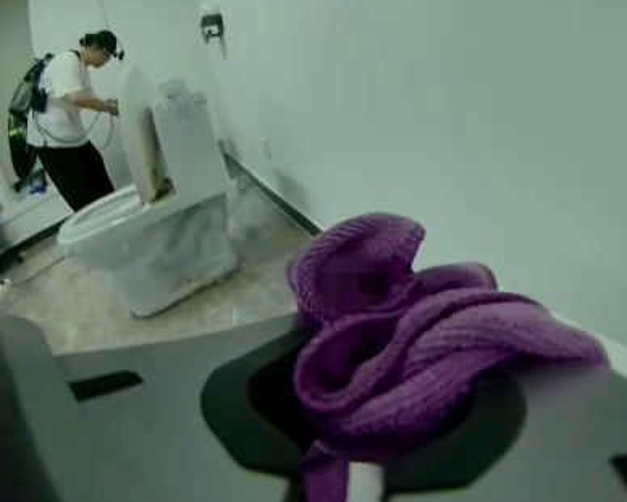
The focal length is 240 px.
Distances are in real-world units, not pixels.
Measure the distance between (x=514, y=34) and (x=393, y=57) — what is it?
0.210 metres

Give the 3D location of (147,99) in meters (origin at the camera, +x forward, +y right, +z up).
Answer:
(0.588, -0.511, 0.406)

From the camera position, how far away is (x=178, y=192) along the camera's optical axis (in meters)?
0.727

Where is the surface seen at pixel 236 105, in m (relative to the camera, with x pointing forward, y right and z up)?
(1.263, -0.480, 0.810)

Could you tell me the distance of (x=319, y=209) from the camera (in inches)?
35.93

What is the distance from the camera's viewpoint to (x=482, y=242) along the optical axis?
36.9cm

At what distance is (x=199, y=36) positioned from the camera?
1.577 m

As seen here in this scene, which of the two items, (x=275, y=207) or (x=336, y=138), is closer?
(x=336, y=138)

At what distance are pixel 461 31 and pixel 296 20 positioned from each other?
48.2 centimetres

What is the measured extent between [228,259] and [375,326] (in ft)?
3.383

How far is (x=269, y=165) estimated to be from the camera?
1206 mm

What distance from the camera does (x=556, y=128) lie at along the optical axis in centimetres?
17.3

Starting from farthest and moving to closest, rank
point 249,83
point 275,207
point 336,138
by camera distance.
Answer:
1. point 275,207
2. point 249,83
3. point 336,138

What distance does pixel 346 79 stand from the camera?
0.442m

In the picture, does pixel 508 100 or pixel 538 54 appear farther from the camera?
pixel 508 100

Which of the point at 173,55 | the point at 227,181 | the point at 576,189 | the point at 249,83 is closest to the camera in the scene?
the point at 576,189

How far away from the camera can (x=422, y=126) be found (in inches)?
13.74

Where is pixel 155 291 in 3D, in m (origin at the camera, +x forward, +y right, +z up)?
(0.934, -0.613, -0.176)

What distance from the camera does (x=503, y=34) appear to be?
0.159m

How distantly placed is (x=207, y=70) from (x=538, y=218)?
2322 millimetres

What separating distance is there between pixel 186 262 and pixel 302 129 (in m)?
0.693

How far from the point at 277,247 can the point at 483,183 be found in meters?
0.913

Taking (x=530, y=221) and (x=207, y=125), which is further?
(x=207, y=125)
